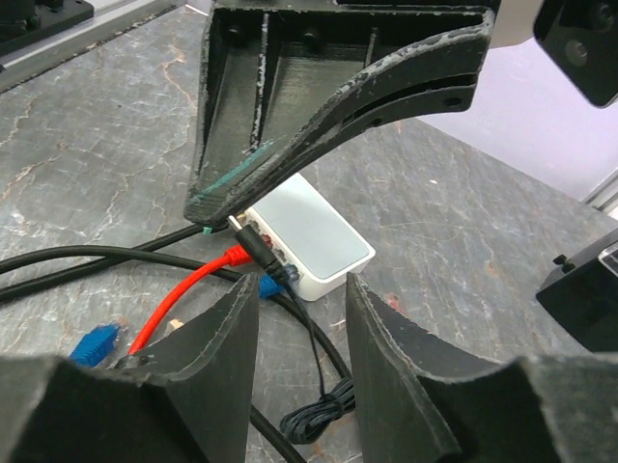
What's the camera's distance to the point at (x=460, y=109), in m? Roughly 0.170 meters.
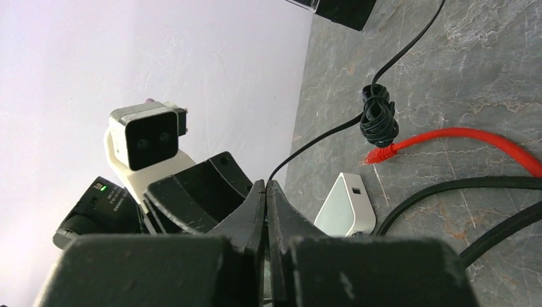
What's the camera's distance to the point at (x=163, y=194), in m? Roughly 0.183 meters.
